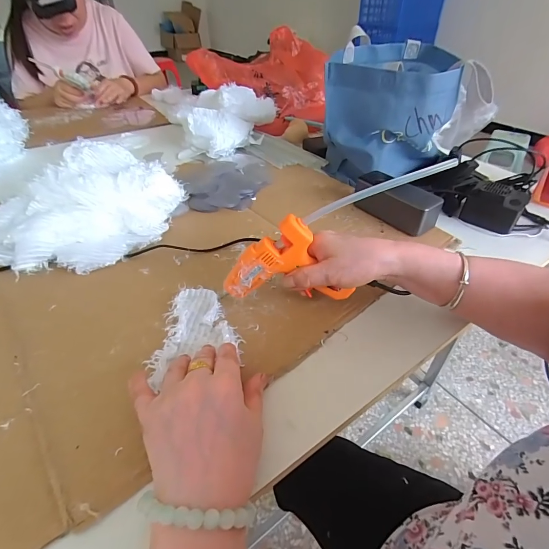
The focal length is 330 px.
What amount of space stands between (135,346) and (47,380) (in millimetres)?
79

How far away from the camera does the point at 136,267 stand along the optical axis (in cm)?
43.9

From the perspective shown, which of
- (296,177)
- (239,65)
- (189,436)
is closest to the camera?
(189,436)

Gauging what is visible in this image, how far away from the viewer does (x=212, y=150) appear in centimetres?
71.2

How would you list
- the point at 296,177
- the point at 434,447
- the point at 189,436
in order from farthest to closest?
the point at 434,447
the point at 296,177
the point at 189,436

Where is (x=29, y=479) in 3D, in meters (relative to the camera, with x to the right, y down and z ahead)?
(-0.184, 0.154, 0.260)

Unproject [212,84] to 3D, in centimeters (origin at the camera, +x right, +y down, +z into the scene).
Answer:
(-16.6, -51.3, 88.8)

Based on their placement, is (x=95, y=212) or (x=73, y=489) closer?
(x=73, y=489)

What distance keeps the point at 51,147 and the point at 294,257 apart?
775 millimetres

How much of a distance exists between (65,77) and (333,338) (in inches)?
44.32

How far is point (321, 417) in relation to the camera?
294mm

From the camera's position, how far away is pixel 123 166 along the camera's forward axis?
1.672 feet

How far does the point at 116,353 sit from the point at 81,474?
0.356 ft

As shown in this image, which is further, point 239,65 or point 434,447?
point 434,447

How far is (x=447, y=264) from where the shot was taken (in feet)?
1.055

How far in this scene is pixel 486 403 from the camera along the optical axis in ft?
3.719

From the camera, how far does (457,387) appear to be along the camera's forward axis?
117.4cm

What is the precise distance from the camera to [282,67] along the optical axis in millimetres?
928

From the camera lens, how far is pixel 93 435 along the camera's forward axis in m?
0.281

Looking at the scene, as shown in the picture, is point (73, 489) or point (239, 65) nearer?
point (73, 489)

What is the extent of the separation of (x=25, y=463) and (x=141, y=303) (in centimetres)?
17.4

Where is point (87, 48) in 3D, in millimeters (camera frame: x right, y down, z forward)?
(-650, -786, 1160)

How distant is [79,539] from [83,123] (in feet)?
3.326
